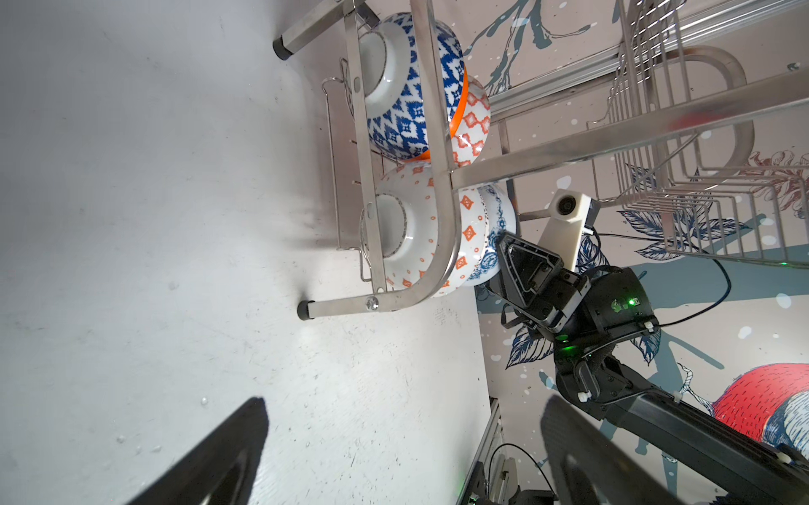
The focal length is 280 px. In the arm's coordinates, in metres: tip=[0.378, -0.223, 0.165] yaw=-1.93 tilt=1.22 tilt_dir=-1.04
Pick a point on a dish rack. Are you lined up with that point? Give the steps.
Dish rack: at (650, 128)
Spot straight below the gripper: (173, 390)
Gap right in the picture ≈ 0.055 m
Gap up in the picture ≈ 0.105 m
Picture right, in the arm's axes = (cos(yaw), sin(yaw)) = (cos(-1.93), sin(-1.93)) = (-0.352, -0.936)
Picture up, in the arm's axes = (-sin(yaw), cos(yaw)) = (0.936, -0.352)
Move = gap right × picture right + gap up × picture up = 0.055 × (-0.352, -0.936) + 0.105 × (0.936, -0.352) = (0.079, -0.088) m
Goal = tip + move = (0.378, -0.223) + (0.079, -0.088) = (0.457, -0.311) m
Distance to move = √(0.079² + (-0.088)²) = 0.118 m
Lined up (within 0.02 m)? 0.118 ≥ 0.02, so no
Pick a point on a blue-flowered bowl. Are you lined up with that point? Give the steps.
Blue-flowered bowl: at (397, 127)
Spot straight below the gripper: (173, 390)
Gap right in the picture ≈ 0.072 m
Gap up in the picture ≈ 0.184 m
Picture right, in the arm's axes = (cos(yaw), sin(yaw)) = (cos(-1.93), sin(-1.93)) = (-0.352, -0.936)
Picture up, in the arm's axes = (-sin(yaw), cos(yaw)) = (0.936, -0.352)
Move = gap right × picture right + gap up × picture up = 0.072 × (-0.352, -0.936) + 0.184 × (0.936, -0.352) = (0.147, -0.132) m
Goal = tip + move = (0.378, -0.223) + (0.147, -0.132) = (0.525, -0.355) m
Distance to move = √(0.147² + (-0.132)²) = 0.198 m
Lined up (within 0.02 m)? 0.198 ≥ 0.02, so no
